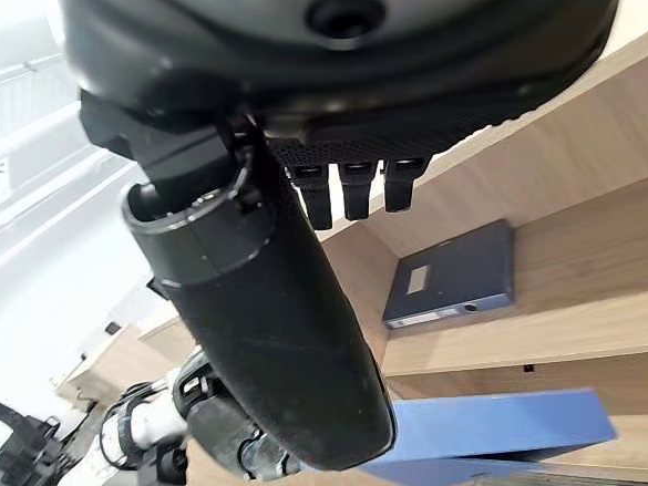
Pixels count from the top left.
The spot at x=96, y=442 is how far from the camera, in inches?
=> 11.8 inches.
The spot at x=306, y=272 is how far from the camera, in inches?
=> 2.8 inches.
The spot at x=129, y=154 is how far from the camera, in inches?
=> 2.4 inches.
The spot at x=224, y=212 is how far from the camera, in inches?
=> 2.3 inches.
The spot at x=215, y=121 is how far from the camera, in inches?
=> 2.3 inches.
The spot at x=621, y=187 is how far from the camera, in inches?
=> 21.4 inches.
